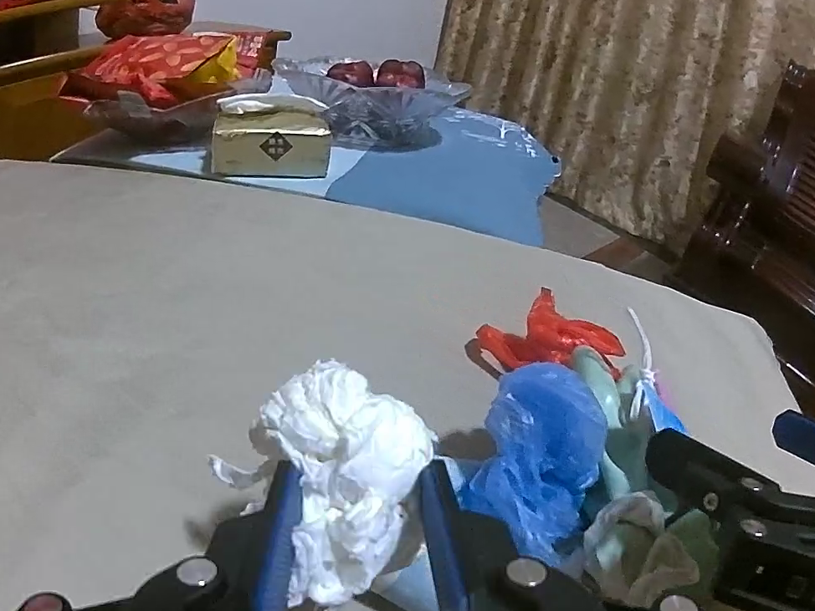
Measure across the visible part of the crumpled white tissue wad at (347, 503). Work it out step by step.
Real size ~ 5.0 cm
Opposite edges: (256, 420), (398, 549)
Size in the image = sqrt((398 - 256)**2 + (549 - 420)**2) = 192 px
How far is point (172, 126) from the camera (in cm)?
50.4
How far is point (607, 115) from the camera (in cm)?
181.1
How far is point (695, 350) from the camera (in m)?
0.36
